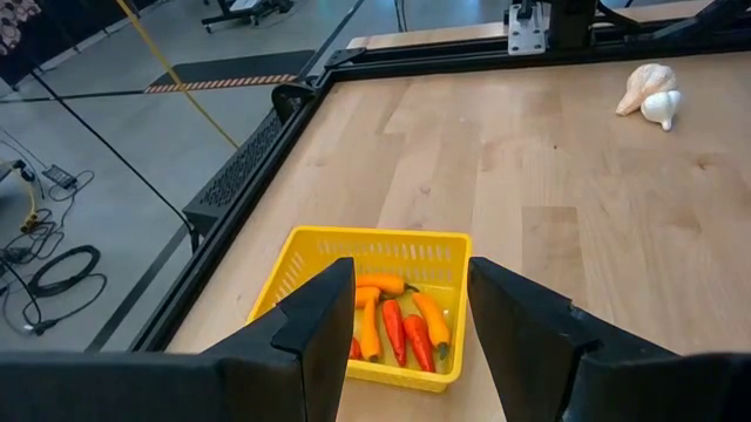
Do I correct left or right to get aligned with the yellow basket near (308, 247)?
left
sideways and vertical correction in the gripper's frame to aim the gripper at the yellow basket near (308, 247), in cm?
7.2 to the left, 8.5 down
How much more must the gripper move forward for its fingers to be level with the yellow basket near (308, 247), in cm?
20.5
